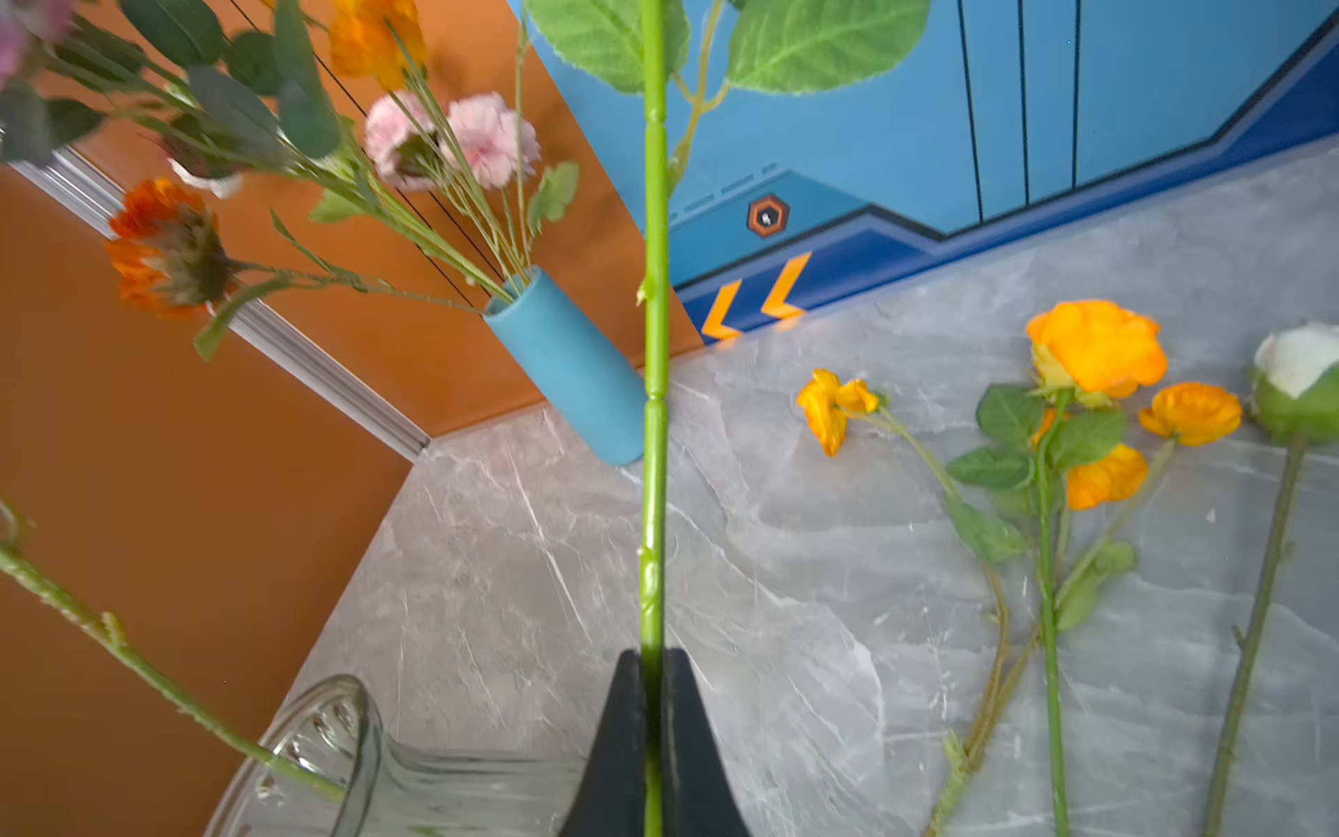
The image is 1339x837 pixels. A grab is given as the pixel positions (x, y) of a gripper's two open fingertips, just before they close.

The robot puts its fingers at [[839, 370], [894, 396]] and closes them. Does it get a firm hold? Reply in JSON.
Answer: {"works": false, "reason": "slips"}

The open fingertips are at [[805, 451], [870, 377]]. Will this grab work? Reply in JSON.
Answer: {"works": true}

